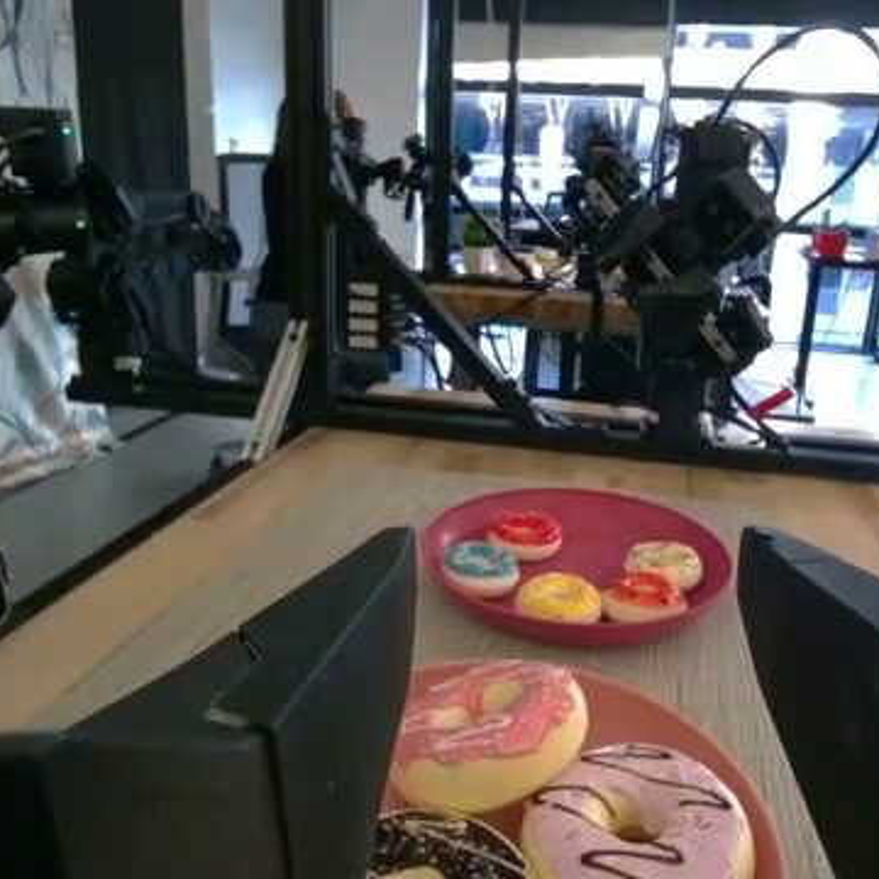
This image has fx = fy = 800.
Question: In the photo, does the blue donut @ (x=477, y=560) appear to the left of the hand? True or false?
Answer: True

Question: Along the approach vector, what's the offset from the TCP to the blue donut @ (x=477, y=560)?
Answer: 35 centimeters

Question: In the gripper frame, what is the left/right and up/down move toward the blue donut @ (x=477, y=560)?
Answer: Left: 4 centimeters, then down: 20 centimeters

